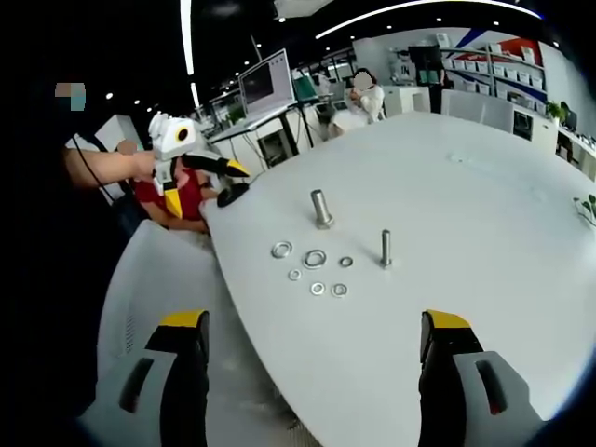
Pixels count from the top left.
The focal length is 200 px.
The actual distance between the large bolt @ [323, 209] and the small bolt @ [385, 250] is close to 129mm.
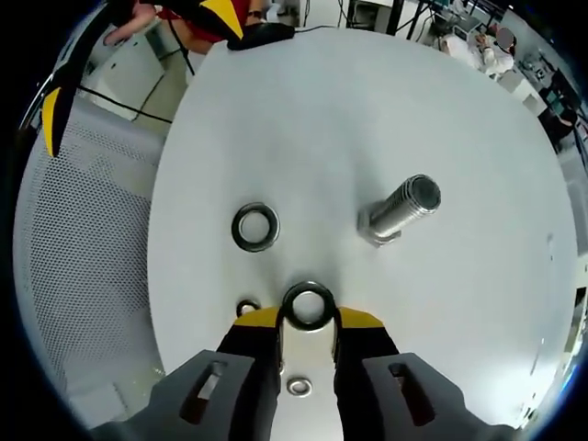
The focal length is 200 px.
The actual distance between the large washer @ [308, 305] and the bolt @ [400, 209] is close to 86mm.
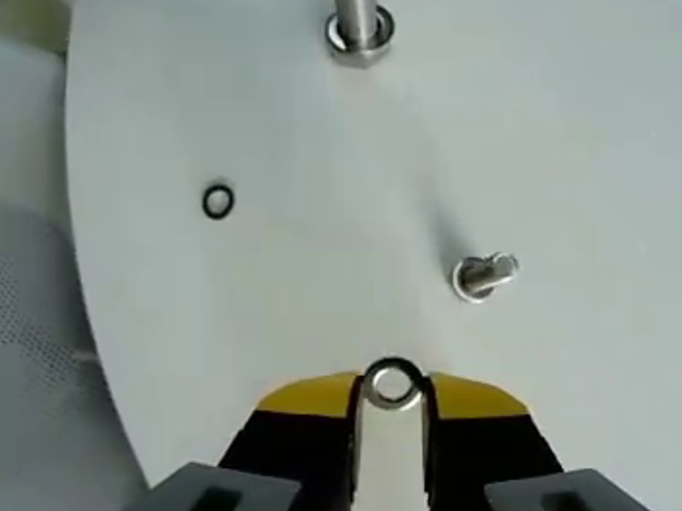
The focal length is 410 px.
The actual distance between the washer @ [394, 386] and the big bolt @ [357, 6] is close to 160mm.
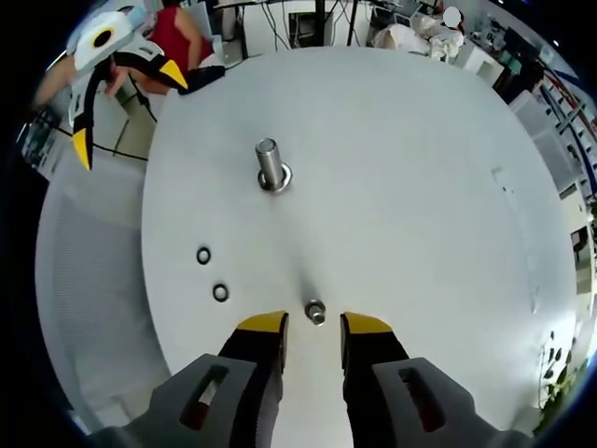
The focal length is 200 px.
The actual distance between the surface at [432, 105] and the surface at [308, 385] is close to 486mm.
